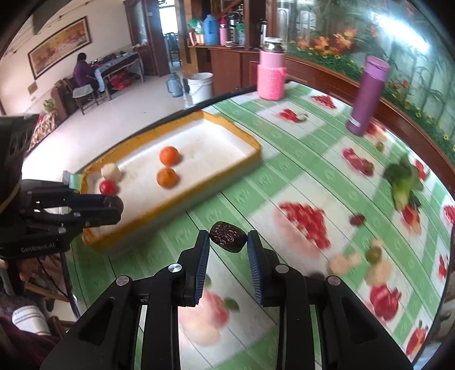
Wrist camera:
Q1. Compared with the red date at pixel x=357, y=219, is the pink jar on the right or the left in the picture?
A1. Left.

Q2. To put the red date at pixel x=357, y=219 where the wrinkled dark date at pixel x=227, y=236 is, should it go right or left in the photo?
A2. Left.

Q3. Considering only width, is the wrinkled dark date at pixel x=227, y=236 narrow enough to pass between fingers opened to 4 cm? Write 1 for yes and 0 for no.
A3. 1

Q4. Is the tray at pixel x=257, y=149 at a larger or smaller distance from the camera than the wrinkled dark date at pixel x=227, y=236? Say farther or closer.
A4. Farther.

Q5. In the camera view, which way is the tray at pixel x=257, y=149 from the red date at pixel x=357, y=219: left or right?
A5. Left.

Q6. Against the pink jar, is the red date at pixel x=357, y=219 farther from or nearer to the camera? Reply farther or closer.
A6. Closer.

